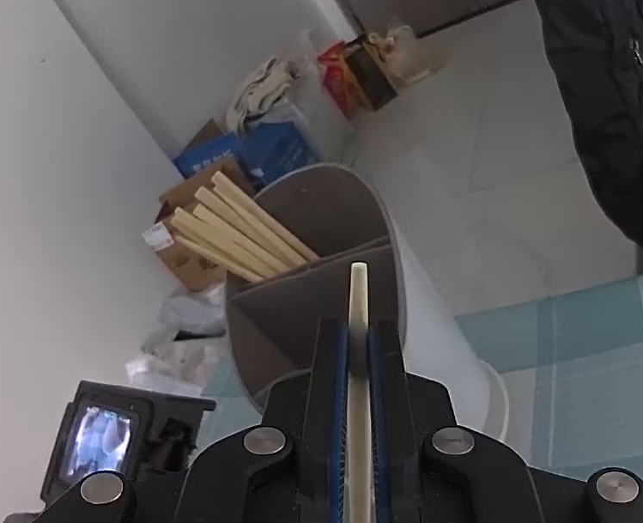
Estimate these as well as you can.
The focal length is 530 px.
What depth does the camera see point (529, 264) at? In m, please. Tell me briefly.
The depth is 0.96m.
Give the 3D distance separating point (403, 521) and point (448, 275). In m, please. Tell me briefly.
Straight line: 1.05m.
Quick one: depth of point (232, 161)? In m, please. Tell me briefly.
Point (232, 161) sits about 1.32m away.
